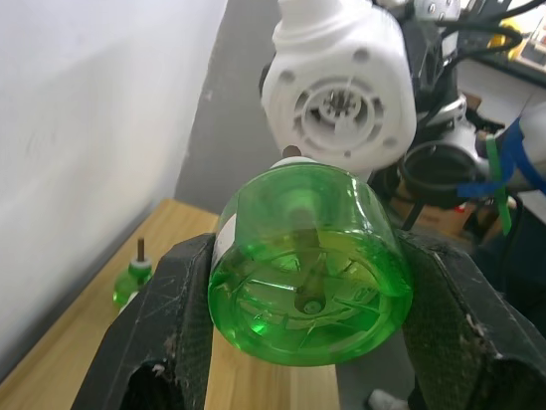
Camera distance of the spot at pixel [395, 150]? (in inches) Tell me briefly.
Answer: About 5.6 inches.
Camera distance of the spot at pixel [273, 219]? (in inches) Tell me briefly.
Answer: About 3.2 inches.
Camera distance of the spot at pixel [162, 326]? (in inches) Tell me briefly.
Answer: About 2.4 inches.
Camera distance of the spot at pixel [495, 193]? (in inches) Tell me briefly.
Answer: About 10.8 inches.
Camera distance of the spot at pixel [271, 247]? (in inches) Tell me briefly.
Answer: About 3.0 inches.
